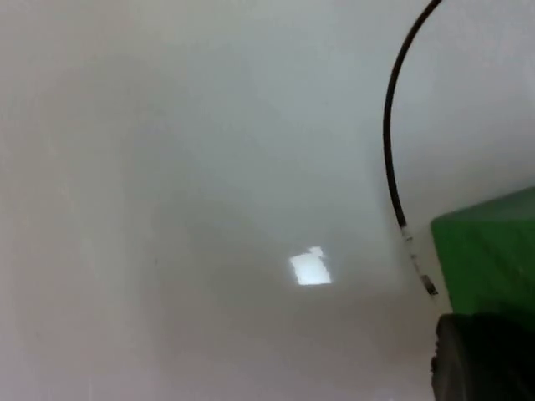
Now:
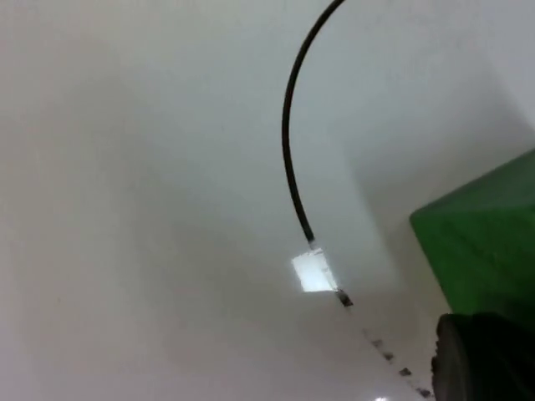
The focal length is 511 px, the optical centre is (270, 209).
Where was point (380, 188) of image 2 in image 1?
[473, 178]
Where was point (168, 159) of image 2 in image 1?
[269, 128]
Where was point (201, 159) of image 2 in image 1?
[302, 132]
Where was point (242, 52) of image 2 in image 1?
[350, 27]
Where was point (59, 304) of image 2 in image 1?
[154, 263]
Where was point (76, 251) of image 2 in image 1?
[174, 212]
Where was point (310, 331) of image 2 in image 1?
[393, 314]
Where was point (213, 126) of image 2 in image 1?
[316, 100]
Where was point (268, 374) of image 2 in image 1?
[349, 353]
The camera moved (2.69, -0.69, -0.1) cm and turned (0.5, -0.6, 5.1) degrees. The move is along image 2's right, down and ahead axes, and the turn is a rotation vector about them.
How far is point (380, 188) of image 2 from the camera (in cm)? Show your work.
In image 1: (473, 178)
Lens distortion: small
Without the rotation = (473, 178) rotated by (-0.5, 0.6, -5.1) degrees = (476, 164)
Disparity in x = 476 − 380 = 96 px
Pixels from centre = 476 − 270 = 206 px
Depth = (focal length × move right − pixels from centre × move ahead) / disparity = (511 × 2.69 − 206 × (-0.1)) / 96 = (1374.59 − (-20.6)) / 96 = 1395.19 / 96 = 14.5 cm
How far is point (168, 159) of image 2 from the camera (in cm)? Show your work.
In image 1: (269, 128)
Lens distortion: small
Without the rotation = (269, 128) rotated by (-0.5, 0.6, -5.1) degrees = (267, 133)
Disparity in x = 267 − 168 = 99 px
Pixels from centre = 267 − 270 = -3 px
Depth = (focal length × move right − pixels from centre × move ahead) / disparity = (511 × 2.69 − (-3) × (-0.1)) / 99 = (1374.59 − 0.3) / 99 = 1374.29 / 99 = 13.9 cm
